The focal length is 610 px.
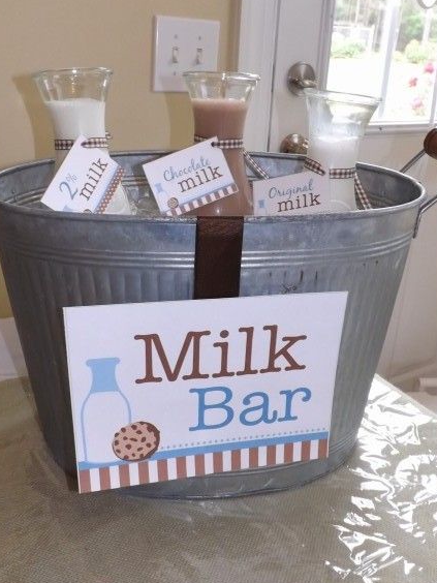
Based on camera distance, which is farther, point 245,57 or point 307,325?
point 245,57

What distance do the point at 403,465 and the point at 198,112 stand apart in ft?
1.30

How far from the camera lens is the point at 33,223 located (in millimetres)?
445

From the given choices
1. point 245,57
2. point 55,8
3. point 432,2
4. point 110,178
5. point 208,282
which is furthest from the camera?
point 432,2

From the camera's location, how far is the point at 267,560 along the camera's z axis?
48 cm

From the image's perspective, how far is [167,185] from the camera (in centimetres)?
54

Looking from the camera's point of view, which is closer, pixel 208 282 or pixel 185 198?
pixel 208 282

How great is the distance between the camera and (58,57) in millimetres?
899

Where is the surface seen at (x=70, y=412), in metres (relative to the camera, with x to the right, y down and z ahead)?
(-0.13, 0.10, 0.52)

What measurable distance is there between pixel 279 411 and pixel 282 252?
132mm

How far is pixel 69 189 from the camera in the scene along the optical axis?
1.61ft

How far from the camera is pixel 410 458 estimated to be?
2.00 ft

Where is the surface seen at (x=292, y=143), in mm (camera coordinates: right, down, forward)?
(141, -280, 1157)

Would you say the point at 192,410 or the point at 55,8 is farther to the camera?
the point at 55,8

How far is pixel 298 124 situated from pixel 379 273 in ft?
2.41

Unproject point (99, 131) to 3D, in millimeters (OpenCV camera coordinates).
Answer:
(-114, -153, 588)

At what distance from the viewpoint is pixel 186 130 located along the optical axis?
1.03 m

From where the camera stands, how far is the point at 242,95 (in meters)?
0.59

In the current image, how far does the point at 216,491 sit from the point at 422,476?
201 millimetres

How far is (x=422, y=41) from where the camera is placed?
141 cm

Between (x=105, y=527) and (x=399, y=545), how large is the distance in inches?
9.4

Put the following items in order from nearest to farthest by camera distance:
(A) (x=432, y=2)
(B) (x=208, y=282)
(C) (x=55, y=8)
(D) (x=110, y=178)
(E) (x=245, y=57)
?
1. (B) (x=208, y=282)
2. (D) (x=110, y=178)
3. (C) (x=55, y=8)
4. (E) (x=245, y=57)
5. (A) (x=432, y=2)

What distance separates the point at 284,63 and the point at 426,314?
889 millimetres
